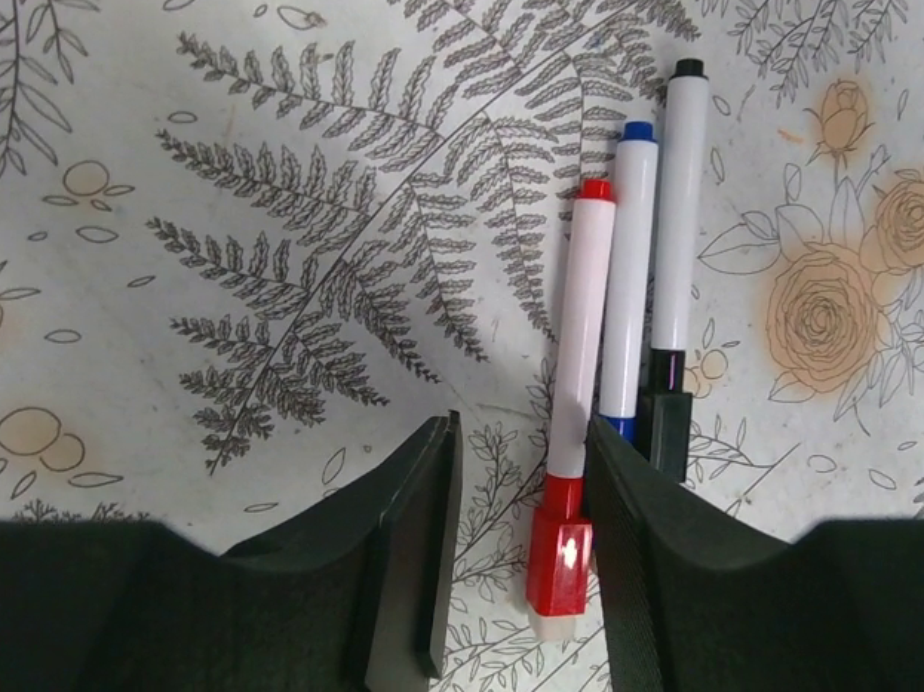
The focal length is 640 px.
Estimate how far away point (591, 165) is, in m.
0.157
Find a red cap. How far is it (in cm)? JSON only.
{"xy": [559, 557], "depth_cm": 15.3}
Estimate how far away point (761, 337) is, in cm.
17.8
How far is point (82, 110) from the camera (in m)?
0.125
